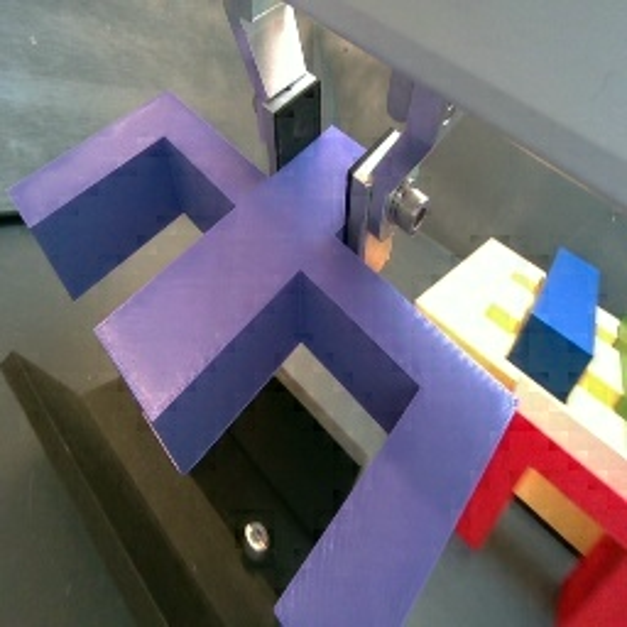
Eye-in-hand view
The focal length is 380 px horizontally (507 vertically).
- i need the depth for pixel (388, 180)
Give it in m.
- Looks like 0.117 metres.
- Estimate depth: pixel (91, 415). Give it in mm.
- Pixel (91, 415) sits about 179 millimetres away.
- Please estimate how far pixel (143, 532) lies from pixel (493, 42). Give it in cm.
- approx 14.9 centimetres
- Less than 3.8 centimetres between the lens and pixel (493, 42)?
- no
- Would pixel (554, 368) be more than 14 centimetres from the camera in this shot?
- yes
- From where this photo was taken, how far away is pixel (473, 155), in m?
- I'd estimate 0.496 metres.
